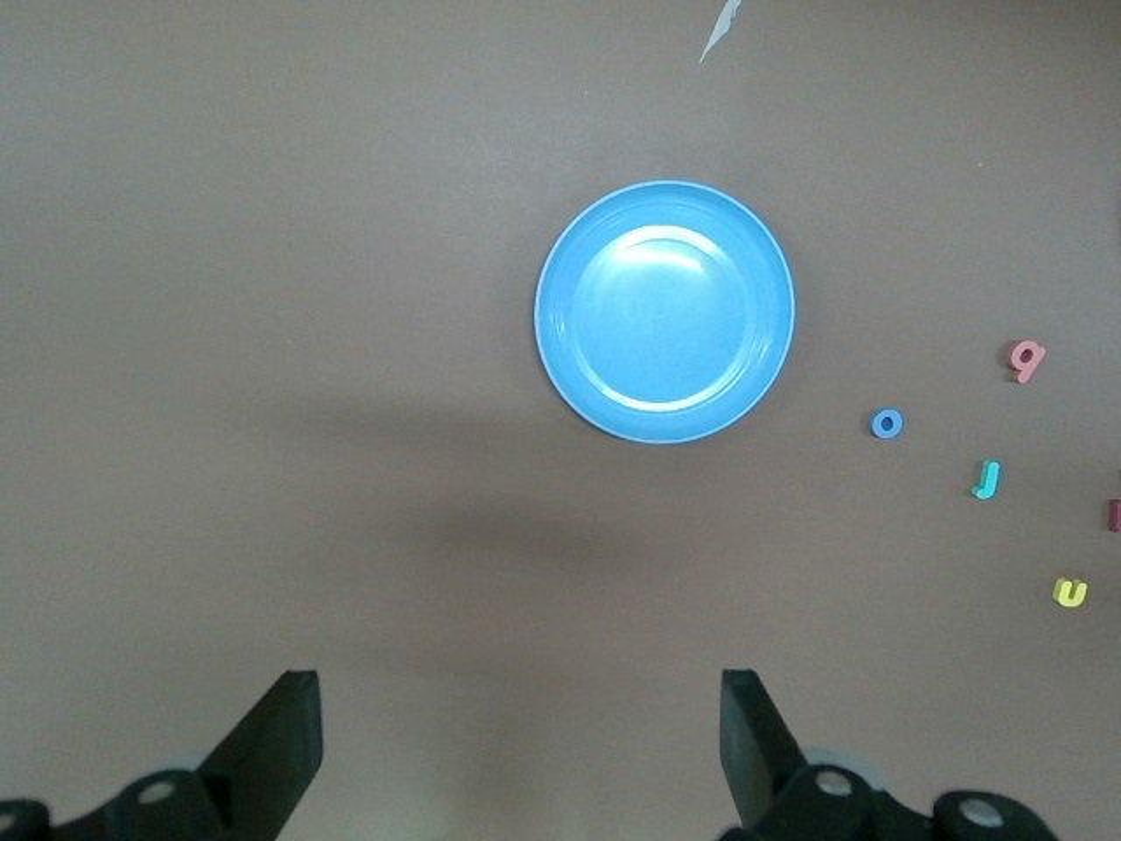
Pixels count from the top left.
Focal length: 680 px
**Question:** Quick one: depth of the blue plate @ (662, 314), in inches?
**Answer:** 20.8 in.

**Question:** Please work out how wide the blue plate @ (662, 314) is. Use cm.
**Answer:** 19.8 cm.

